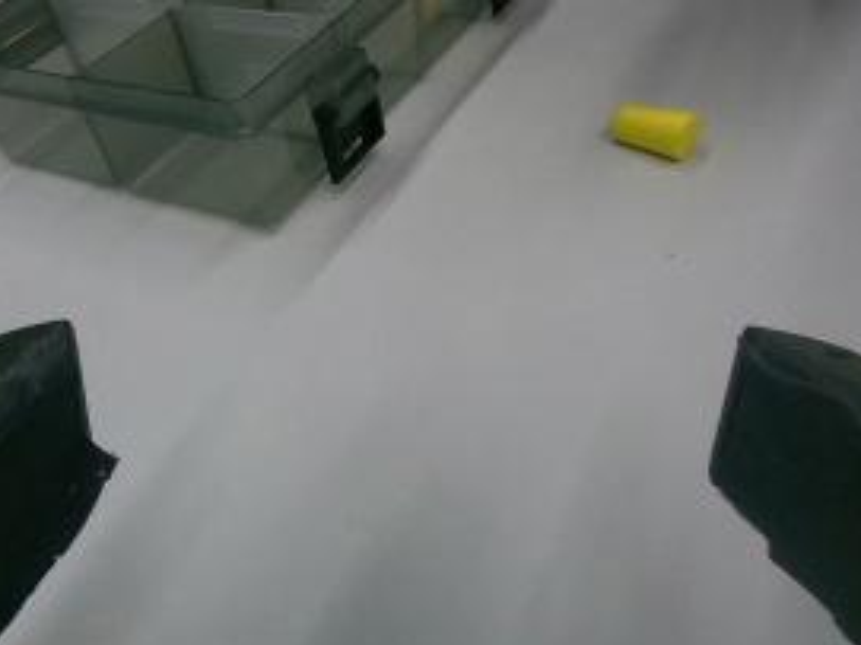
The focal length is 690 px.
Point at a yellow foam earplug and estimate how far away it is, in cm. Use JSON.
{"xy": [652, 128], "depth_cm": 19.5}
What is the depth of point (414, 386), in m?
0.16
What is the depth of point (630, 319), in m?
0.16
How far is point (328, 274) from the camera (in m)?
0.19
